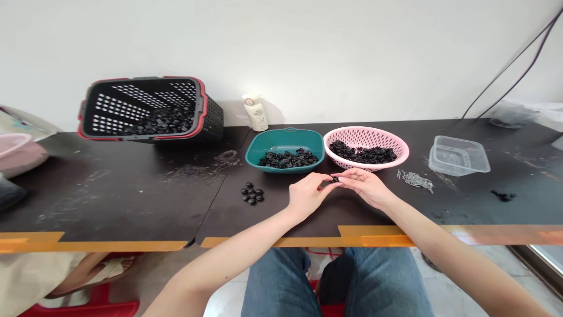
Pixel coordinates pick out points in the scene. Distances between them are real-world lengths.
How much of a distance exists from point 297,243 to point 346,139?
0.436 meters

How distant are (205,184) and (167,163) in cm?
21.7

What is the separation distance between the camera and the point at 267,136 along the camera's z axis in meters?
0.517

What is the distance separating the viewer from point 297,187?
30.3cm

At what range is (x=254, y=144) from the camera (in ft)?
1.562

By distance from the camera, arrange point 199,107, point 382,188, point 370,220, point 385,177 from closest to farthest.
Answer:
point 382,188 < point 370,220 < point 385,177 < point 199,107

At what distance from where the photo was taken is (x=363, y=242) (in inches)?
11.33

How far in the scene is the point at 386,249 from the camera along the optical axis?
0.413m

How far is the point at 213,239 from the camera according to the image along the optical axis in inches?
13.54

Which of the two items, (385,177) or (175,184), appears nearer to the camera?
(385,177)

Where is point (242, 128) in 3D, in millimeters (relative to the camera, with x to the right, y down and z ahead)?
(-170, -178, 721)

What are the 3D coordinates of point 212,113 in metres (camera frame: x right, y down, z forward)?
(-0.232, -0.207, 0.559)

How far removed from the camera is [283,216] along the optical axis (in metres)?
0.309

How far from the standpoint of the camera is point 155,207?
0.437m

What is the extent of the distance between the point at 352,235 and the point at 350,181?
0.147 m

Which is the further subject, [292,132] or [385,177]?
[292,132]

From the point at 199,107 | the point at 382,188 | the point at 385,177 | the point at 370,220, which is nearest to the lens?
the point at 382,188

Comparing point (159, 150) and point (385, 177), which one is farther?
point (159, 150)

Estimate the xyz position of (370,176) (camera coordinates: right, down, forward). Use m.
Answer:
(0.194, 0.051, 0.311)

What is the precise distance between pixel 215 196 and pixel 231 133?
1.288ft

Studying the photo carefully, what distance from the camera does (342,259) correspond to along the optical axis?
519mm

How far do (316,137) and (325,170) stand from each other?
0.505 feet

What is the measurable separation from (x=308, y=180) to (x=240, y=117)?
1.815 feet
